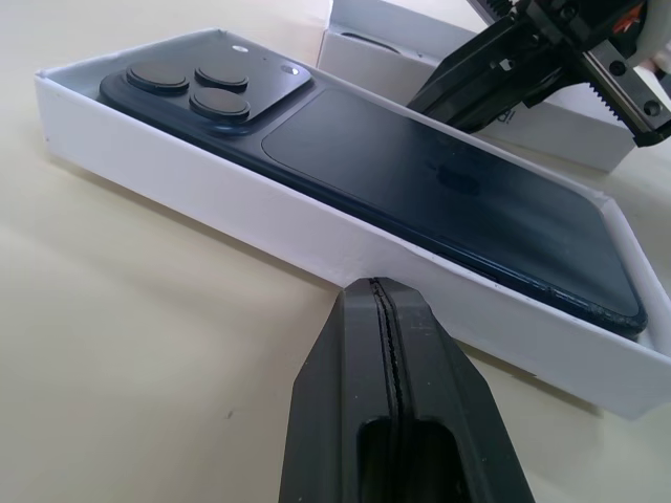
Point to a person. I can't answer that: there isn't a person in the photo.
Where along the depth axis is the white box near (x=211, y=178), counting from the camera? about 3.8 inches
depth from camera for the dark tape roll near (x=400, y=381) I'd need a view that shows the dark tape roll, and this one doesn't.
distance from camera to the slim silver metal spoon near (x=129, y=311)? I can't find the slim silver metal spoon in this picture.
